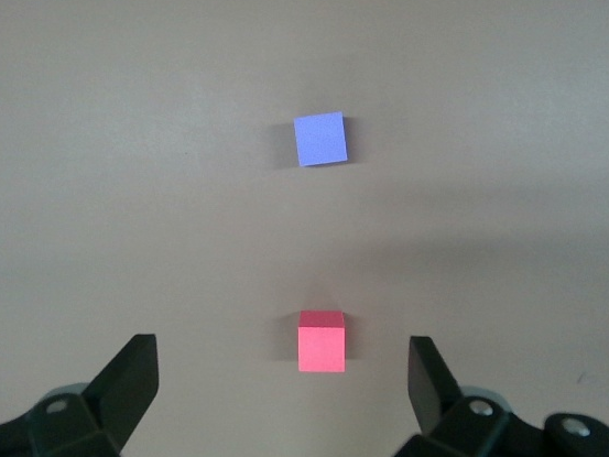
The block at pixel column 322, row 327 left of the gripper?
no
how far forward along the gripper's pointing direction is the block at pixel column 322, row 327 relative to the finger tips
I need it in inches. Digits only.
15
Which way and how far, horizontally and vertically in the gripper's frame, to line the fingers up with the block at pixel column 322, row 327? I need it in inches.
right: 1; down: 5
